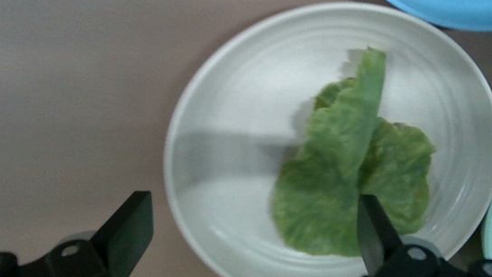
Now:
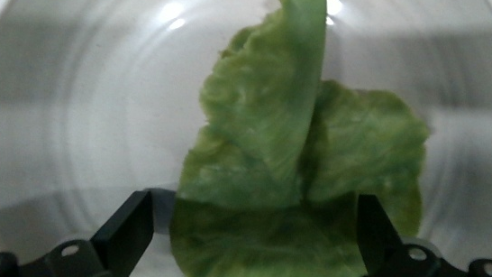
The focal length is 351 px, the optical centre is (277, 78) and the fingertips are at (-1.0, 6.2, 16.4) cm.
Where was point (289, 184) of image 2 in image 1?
[352, 182]
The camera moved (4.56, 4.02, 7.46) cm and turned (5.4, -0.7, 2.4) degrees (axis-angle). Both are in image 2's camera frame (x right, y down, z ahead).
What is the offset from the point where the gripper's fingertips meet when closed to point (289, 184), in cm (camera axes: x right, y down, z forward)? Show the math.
Match in image 1: (352, 182)
Lens distortion: small
Corrected for the turn = (352, 182) rotated by (-5.4, 0.7, -2.4) degrees = (364, 216)
Shift in x = 364 - 289 = 75 px
Pixels from centre = 364 - 277 = 87 px
Depth = (focal length * move right - pixels from centre * move ahead) / shift = (351 * 4.56 - 87 * 7.46) / 75 = (1600.56 - 649.02) / 75 = 951.54 / 75 = 12.7 cm
Right of the camera = (x - centre x) * depth / focal length = (289 - 277) * 12.7 / 351 = 0.4 cm
Down from the camera = (y - centre y) * depth / focal length = (184 - 78) * 12.7 / 351 = 3.8 cm
Offset = (right, down, depth) - fingertips = (0.4, 3.8, 12.7) - (-1.0, 6.2, 16.4) = (1.4, -2.4, -3.7) cm
Would closing now pinch that exact spot? no
